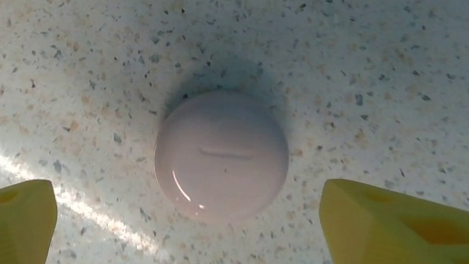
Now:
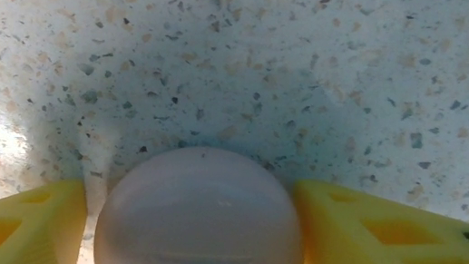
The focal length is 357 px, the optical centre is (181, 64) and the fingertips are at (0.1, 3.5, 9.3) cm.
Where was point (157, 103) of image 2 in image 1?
[197, 65]
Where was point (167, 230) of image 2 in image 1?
[205, 135]
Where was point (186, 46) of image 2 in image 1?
[218, 29]
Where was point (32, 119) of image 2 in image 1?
[115, 71]
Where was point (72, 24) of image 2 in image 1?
[149, 11]
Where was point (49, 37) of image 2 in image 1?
[134, 18]
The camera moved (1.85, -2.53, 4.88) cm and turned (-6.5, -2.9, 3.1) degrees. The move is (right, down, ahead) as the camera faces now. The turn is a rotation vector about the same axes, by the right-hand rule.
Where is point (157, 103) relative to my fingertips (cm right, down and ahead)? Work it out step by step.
Match in image 1: (197, 65)
Lens distortion: small
Corrected for the turn = (197, 65) rotated by (6.5, 2.9, -3.1) degrees = (214, 23)
Parallax in y = 23 - 103 = -80 px
Pixels from centre = 23 - 64 = -41 px
Depth = (focal length * move down - pixels from centre * move ahead) / parallax = (357 * (-2.53) - (-41) * 4.88) / (-80) = (-903.21 - (-200.08)) / (-80) = -703.13 / (-80) = 8.8 cm
Right of the camera = (x - centre x) * depth / focal length = (157 - 181) * 8.8 / 357 = -0.6 cm
Down from the camera = (y - centre y) * depth / focal length = (103 - 64) * 8.8 / 357 = 1.0 cm
Offset = (right, down, depth) - fingertips = (-0.6, 1.0, 8.8) - (0.1, 3.5, 9.3) = (-0.7, -2.5, -0.5) cm
Would closing now pinch that exact spot? no
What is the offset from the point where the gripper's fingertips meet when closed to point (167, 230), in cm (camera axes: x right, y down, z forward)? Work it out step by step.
Match in image 1: (205, 135)
Lens distortion: small
Corrected for the turn = (205, 135) rotated by (6.5, 2.9, -3.1) degrees = (225, 92)
Parallax in y = 92 - 230 = -138 px
Pixels from centre = 92 - 64 = 28 px
Depth = (focal length * move down - pixels from centre * move ahead) / parallax = (357 * (-2.53) - 28 * 4.88) / (-138) = (-903.21 - 136.64) / (-138) = -1039.85 / (-138) = 7.5 cm
Right of the camera = (x - centre x) * depth / focal length = (167 - 181) * 7.5 / 357 = -0.3 cm
Down from the camera = (y - centre y) * depth / focal length = (230 - 64) * 7.5 / 357 = 3.5 cm
Offset = (right, down, depth) - fingertips = (-0.3, 3.5, 7.5) - (0.1, 3.5, 9.3) = (-0.4, 0.0, -1.8) cm
Would closing now pinch that exact spot? yes
